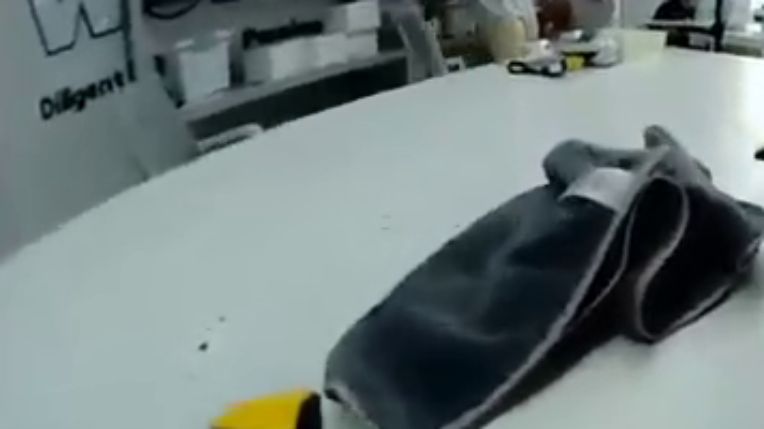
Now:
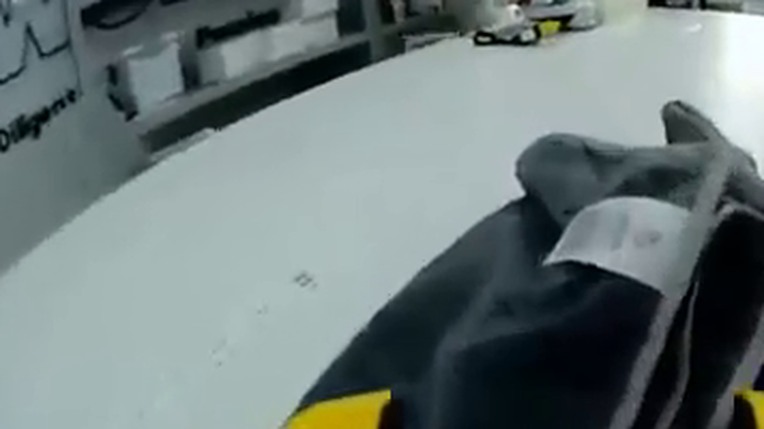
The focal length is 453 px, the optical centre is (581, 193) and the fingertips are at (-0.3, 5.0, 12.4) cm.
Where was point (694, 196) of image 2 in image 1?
[639, 168]
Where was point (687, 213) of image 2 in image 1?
[632, 175]
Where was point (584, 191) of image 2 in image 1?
[583, 171]
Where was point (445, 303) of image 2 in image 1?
[495, 236]
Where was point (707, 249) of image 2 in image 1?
[641, 194]
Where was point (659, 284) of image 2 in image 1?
[615, 206]
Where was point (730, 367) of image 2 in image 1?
[649, 258]
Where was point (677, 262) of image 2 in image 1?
[624, 197]
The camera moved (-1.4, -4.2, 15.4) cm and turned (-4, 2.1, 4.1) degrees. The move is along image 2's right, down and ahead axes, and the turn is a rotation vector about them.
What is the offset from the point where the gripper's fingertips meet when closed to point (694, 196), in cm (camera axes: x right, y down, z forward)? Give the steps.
In image 1: (639, 168)
Lens distortion: small
With the camera's turn undone = (639, 168) rotated by (4, -2.1, -4.1) degrees = (619, 133)
Parallax in x = 619 - 694 = -75 px
Pixels from centre = 619 - 581 = 38 px
Depth = (focal length * move right - pixels from centre * move ahead) / parallax = (453 * (-1.4) - 38 * 15.4) / (-75) = (-634.2 - 585.2) / (-75) = -1219.4 / (-75) = 16.3 cm
Right of the camera = (x - centre x) * depth / focal length = (694 - 581) * 16.3 / 453 = 4.1 cm
Down from the camera = (y - centre y) * depth / focal length = (196 - 193) * 16.3 / 453 = 0.1 cm
Offset = (right, down, depth) - fingertips = (4.1, 0.1, 16.3) - (-0.3, 5.0, 12.4) = (4.4, -4.9, 3.9) cm
Is that point where the fingertips would close? no
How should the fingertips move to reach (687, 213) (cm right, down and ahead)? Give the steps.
In image 1: (632, 175)
Lens distortion: small
With the camera's turn undone = (632, 175) rotated by (4, -2.1, -4.1) degrees = (613, 140)
Parallax in x = 613 - 687 = -74 px
Pixels from centre = 613 - 581 = 32 px
Depth = (focal length * move right - pixels from centre * move ahead) / parallax = (453 * (-1.4) - 32 * 15.4) / (-74) = (-634.2 - 492.8) / (-74) = -1127 / (-74) = 15.2 cm
Right of the camera = (x - centre x) * depth / focal length = (687 - 581) * 15.2 / 453 = 3.6 cm
Down from the camera = (y - centre y) * depth / focal length = (213 - 193) * 15.2 / 453 = 0.7 cm
Offset = (right, down, depth) - fingertips = (3.6, 0.7, 15.2) - (-0.3, 5.0, 12.4) = (3.9, -4.3, 2.8) cm
Is that point where the fingertips would close? no
